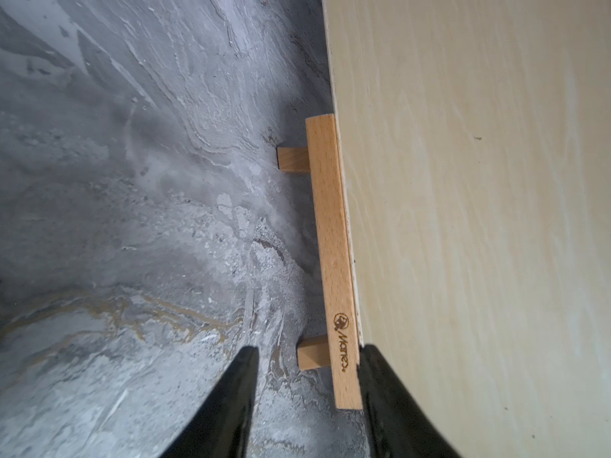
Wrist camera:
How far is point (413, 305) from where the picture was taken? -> 166 mm
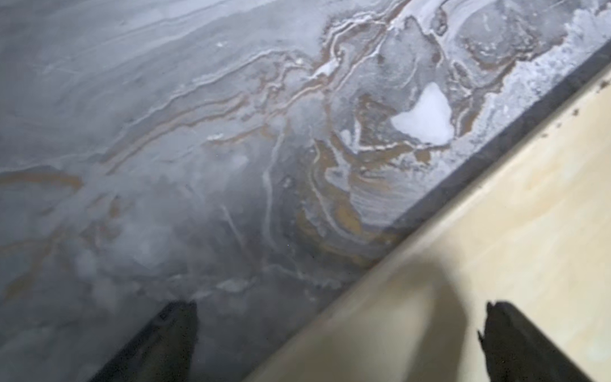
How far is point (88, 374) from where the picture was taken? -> 106 mm
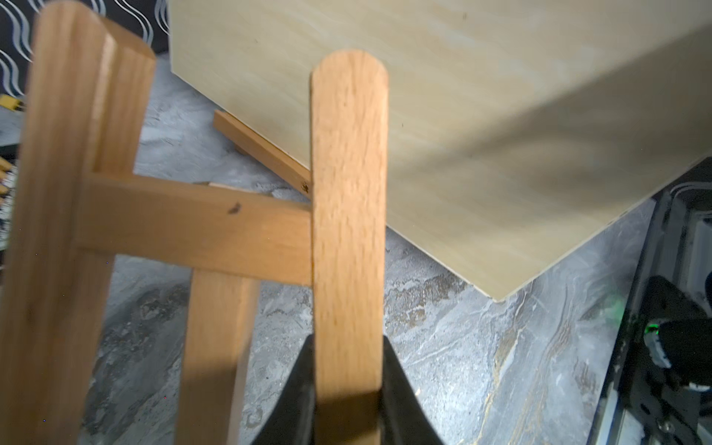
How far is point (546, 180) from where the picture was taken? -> 179 mm
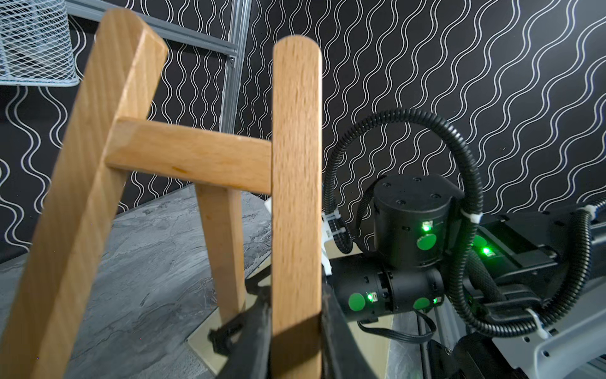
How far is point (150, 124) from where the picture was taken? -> 90 mm
